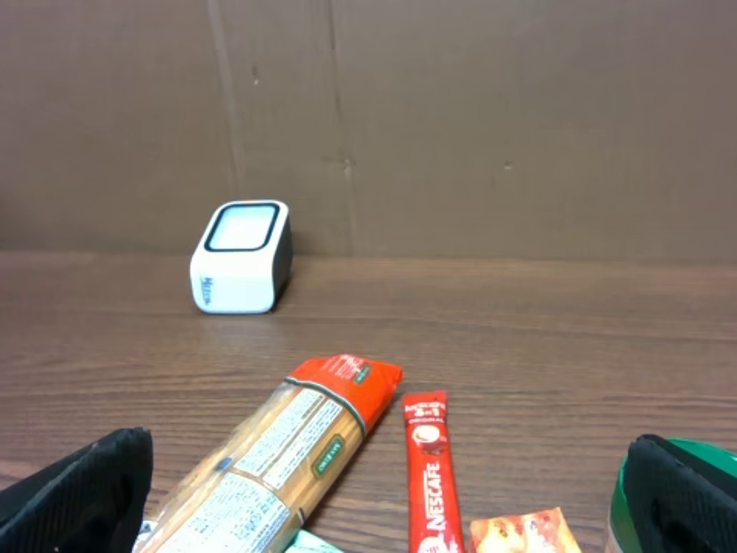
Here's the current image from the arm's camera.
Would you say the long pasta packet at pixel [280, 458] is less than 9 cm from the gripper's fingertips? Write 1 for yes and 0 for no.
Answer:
0
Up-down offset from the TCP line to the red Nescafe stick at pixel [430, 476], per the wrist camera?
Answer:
17 cm down.
